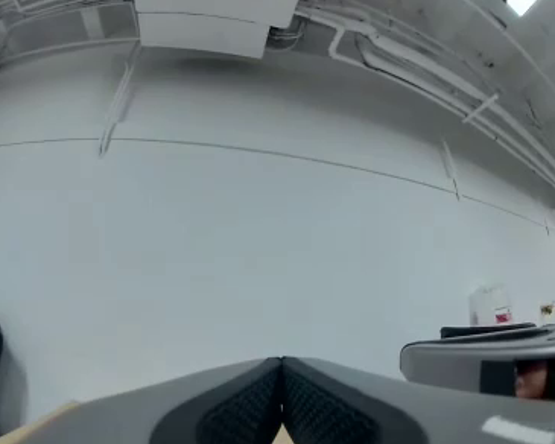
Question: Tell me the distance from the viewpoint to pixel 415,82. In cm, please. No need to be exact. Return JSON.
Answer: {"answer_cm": 148}

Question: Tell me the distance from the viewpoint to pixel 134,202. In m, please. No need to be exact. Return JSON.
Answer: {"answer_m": 1.07}

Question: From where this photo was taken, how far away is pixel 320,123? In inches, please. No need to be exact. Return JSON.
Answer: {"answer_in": 64}

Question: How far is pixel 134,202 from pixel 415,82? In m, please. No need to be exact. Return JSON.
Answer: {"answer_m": 2.07}

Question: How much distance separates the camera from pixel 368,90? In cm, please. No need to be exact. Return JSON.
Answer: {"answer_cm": 203}

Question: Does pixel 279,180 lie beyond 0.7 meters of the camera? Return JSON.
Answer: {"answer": true}

